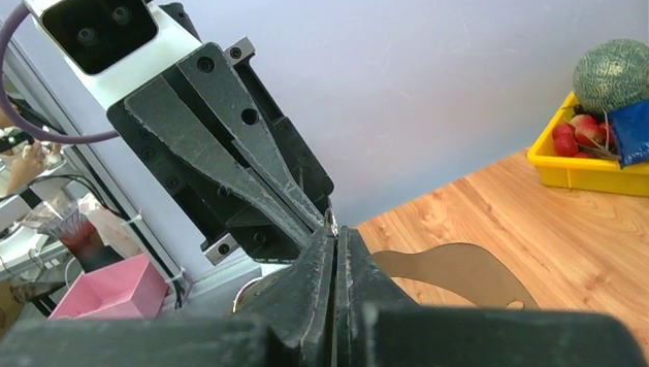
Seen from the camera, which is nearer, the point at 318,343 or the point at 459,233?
the point at 318,343

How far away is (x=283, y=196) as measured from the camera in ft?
0.601

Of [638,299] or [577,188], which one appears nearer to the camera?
[638,299]

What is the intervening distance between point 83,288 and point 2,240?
521 millimetres

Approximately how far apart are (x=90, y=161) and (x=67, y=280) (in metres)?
0.569

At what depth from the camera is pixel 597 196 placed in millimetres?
639

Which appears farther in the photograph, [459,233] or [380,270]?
[459,233]

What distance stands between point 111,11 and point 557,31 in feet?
2.629

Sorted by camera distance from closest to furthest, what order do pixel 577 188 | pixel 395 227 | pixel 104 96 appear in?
pixel 104 96 < pixel 577 188 < pixel 395 227

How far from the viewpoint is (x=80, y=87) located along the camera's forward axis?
67.2cm

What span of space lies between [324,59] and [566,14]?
1.451 feet

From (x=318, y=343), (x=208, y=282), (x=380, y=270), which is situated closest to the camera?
(x=318, y=343)

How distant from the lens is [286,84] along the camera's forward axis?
2.383 ft

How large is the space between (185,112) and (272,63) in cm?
53.6

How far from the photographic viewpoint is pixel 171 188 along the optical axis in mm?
215

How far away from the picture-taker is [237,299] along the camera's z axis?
0.755 m

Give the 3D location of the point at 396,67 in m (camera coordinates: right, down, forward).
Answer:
(0.123, -0.197, 0.752)

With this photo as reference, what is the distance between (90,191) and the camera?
722 millimetres

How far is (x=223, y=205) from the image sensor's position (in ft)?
0.712

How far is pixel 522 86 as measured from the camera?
810mm

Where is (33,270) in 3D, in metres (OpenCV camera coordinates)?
(-0.806, 0.242, 1.237)

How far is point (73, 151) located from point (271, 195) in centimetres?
62.5

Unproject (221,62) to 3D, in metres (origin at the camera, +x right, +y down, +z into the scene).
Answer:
(-0.047, -0.055, 0.203)
